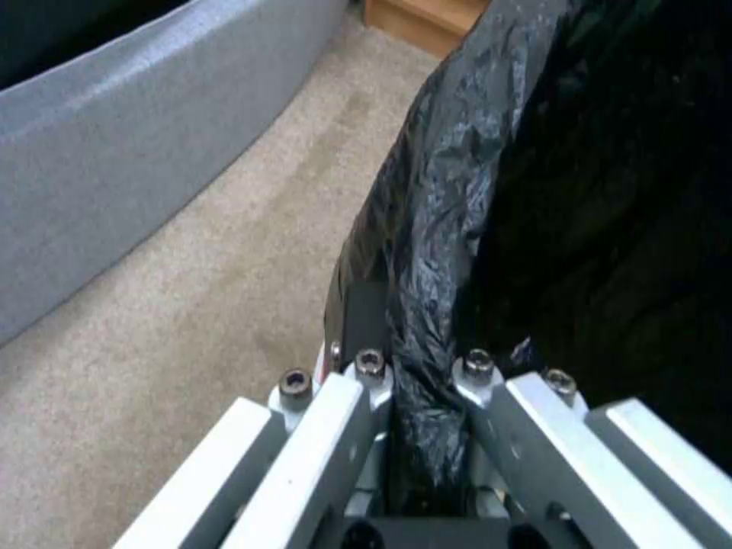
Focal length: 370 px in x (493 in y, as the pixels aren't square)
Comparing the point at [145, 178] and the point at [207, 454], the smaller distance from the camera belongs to the point at [207, 454].
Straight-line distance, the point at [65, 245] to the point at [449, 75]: 469mm.
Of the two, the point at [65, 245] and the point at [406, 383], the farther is the point at [65, 245].
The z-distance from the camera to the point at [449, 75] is 108mm.
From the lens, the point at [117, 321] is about 443mm away.
